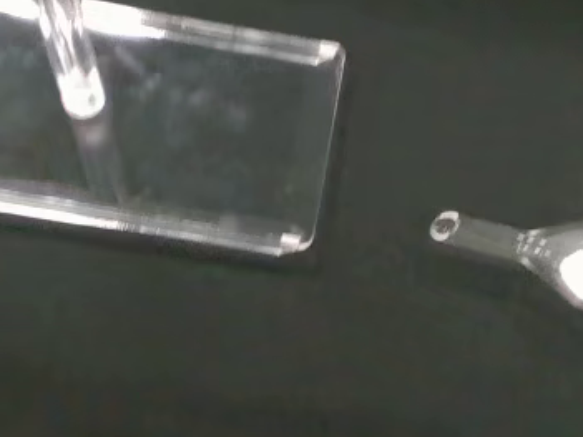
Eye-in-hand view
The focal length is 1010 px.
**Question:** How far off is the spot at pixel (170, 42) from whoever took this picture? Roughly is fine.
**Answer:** 43cm

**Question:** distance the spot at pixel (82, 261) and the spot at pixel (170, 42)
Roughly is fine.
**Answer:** 10cm

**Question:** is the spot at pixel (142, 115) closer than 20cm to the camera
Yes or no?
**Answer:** no

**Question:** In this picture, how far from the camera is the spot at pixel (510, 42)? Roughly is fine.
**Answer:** 44cm

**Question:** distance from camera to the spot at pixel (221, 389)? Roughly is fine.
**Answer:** 37cm

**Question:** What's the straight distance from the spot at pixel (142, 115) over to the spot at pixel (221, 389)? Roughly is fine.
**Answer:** 12cm

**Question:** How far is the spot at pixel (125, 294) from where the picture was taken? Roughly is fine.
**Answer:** 39cm

